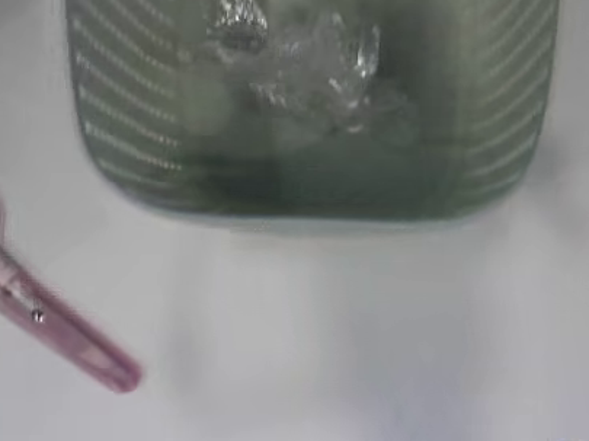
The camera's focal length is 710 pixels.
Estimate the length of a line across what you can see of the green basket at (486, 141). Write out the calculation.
Real span ≈ 14.5 cm
Edge pixels: (76, 108), (546, 108)
Apparent span = 546 − 76 = 470 px
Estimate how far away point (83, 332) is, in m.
0.309
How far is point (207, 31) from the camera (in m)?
0.302
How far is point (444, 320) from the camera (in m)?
0.311
